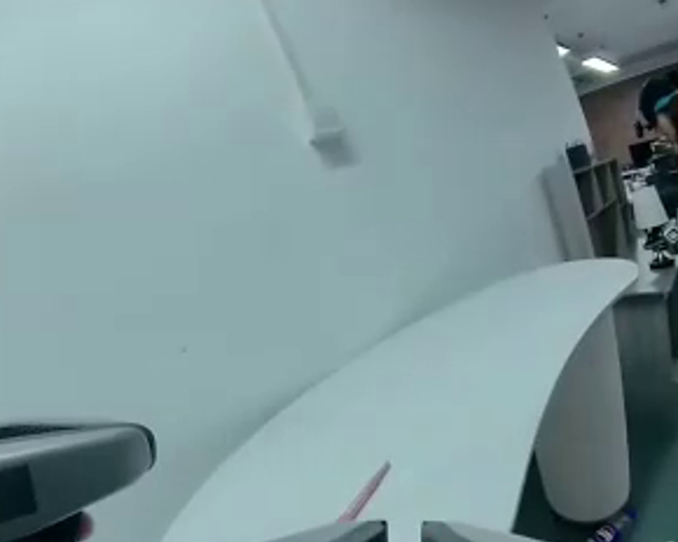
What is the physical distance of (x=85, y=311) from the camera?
2.076ft

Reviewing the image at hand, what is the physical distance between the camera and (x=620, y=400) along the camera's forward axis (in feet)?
2.255

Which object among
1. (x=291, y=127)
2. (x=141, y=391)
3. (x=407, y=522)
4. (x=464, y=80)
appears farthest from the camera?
(x=464, y=80)

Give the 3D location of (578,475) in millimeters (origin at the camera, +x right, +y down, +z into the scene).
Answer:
(636, 535, 705)

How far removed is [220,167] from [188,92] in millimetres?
195

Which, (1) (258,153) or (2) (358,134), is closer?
(1) (258,153)

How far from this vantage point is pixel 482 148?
127.4cm

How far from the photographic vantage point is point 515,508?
9.79 inches

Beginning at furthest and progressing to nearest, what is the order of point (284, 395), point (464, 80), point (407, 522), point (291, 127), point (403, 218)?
point (464, 80) → point (403, 218) → point (291, 127) → point (284, 395) → point (407, 522)

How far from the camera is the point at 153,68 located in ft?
2.491

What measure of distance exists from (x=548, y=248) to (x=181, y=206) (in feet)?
4.650

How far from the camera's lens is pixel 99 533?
1.765ft

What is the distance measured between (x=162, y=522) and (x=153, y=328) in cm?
39.9

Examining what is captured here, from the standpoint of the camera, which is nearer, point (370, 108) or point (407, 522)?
point (407, 522)

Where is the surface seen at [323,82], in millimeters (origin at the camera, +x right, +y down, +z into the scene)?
(-53, -519, 968)

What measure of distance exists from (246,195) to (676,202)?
12.005ft

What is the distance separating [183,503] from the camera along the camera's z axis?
0.627m

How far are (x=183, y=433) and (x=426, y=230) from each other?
844mm

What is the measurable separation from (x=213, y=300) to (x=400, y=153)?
0.682 metres

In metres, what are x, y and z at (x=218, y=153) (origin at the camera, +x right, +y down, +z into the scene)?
(-0.272, -0.268, 0.807)

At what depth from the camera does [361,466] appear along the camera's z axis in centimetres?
42.3

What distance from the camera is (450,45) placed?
1.278 m
